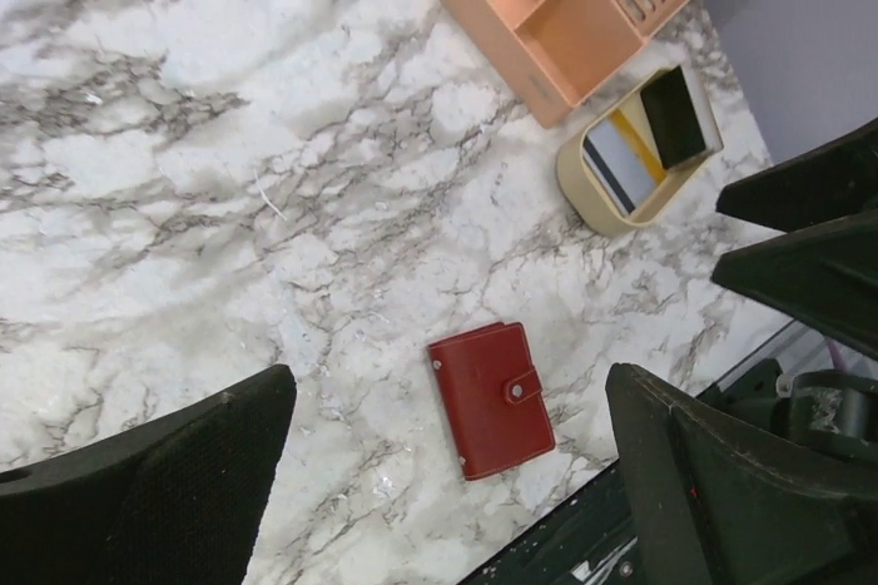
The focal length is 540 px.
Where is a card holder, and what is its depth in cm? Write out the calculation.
Location: (481, 360)
Opposite edges: (474, 330), (512, 466)
Apparent size = √((512 − 474)² + (466 − 330)²) = 141 px
Physical size ≈ 10.6 cm
Depth = focal length × physical size ÷ apparent size = 540 × 10.6 ÷ 141 = 40.6 cm
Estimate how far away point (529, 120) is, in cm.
49.2
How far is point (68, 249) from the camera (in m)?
0.318
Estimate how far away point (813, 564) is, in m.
0.062
